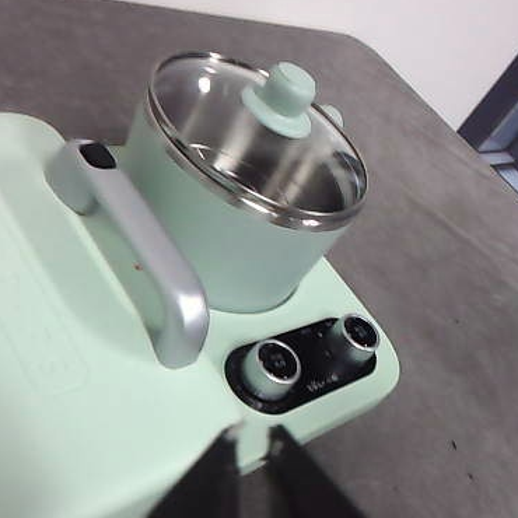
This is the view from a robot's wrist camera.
- pre-approach fingertip alignment for the side handle at column 86, row 178: left 9 centimetres, up 1 centimetre
- tool tip to the lid at column 245, row 126: 30 centimetres
- gripper advance needed to reach the side handle at column 86, row 178: 23 centimetres
